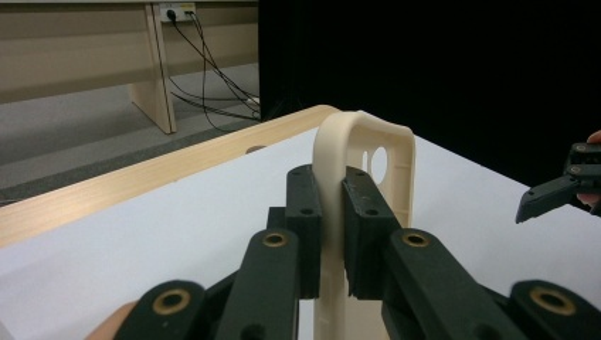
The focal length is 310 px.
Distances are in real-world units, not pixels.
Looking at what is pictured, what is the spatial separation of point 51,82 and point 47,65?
7.1 cm

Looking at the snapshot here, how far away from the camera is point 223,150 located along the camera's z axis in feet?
1.649

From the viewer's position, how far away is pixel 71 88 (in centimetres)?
133.4

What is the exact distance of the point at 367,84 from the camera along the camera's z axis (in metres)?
1.249

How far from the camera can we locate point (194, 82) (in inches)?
84.60

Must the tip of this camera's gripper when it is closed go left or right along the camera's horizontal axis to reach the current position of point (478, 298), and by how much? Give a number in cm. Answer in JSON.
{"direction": "right", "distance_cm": 2.1}

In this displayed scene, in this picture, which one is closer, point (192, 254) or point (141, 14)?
point (192, 254)

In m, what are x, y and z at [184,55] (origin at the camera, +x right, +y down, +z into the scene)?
(-0.591, -0.588, 1.570)

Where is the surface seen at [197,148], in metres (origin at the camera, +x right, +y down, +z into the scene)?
(-0.168, -0.037, 0.504)

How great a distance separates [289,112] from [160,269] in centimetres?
133.9

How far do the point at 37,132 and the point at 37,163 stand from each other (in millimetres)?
329

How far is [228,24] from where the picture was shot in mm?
1637

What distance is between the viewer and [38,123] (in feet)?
5.657

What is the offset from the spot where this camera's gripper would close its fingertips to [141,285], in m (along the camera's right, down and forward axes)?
(-0.151, 0.095, 0.159)

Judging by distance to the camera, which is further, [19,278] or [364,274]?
[19,278]

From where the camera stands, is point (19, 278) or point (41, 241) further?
point (41, 241)

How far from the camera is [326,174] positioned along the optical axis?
0.346 feet

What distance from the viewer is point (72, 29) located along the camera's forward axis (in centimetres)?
123.3

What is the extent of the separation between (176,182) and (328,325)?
1.097 feet

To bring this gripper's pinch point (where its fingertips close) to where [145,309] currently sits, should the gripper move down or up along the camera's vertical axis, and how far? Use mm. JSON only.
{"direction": "down", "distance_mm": 17}

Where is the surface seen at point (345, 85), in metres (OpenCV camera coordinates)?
(0.195, -0.370, 1.339)

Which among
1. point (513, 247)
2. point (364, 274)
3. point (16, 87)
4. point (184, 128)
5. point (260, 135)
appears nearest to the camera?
point (364, 274)

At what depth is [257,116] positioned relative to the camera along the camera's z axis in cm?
196.0

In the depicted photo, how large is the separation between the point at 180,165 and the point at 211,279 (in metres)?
0.229

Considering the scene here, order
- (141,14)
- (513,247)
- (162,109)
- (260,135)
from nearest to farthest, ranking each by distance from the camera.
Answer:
(513,247) → (260,135) → (141,14) → (162,109)

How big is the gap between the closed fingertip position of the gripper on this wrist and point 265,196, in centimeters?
28.2

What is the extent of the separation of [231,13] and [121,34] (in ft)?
1.829
